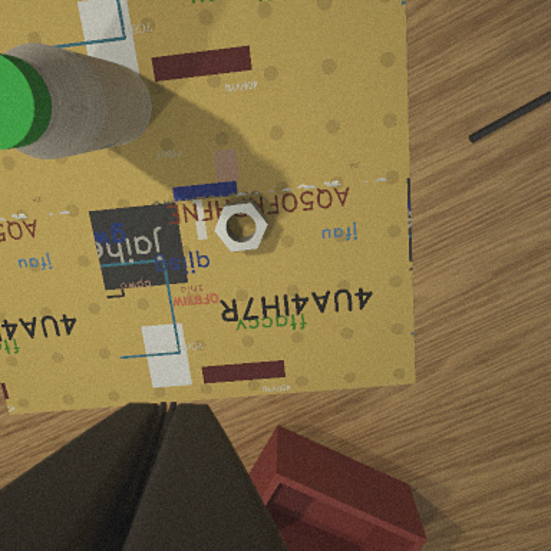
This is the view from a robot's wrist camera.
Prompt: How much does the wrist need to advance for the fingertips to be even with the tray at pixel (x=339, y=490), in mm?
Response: 177

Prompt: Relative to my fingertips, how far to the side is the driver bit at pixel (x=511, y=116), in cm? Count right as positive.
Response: +14.5

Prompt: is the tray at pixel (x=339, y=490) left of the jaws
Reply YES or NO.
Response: NO.

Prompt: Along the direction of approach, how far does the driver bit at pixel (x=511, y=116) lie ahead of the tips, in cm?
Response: 20.7

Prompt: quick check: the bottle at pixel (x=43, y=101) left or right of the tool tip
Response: left

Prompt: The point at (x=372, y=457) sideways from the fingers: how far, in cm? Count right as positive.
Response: +8.7

